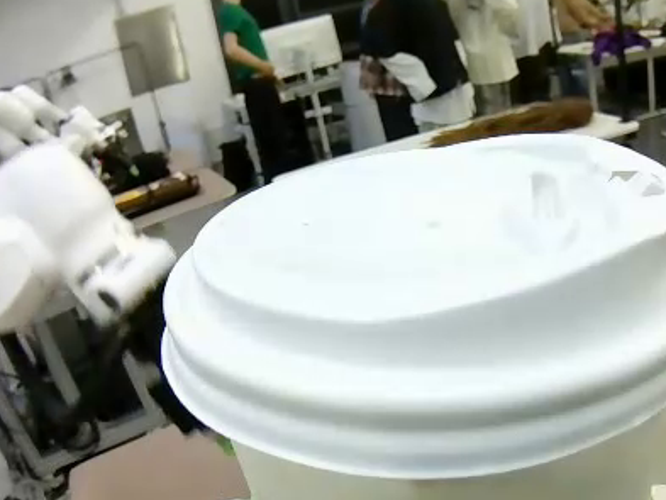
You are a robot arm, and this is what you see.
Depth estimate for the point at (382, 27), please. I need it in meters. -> About 2.94 m
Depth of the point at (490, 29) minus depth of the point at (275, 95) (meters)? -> About -1.08 m
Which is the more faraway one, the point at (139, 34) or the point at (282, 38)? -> The point at (139, 34)
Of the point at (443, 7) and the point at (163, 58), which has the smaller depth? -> The point at (443, 7)
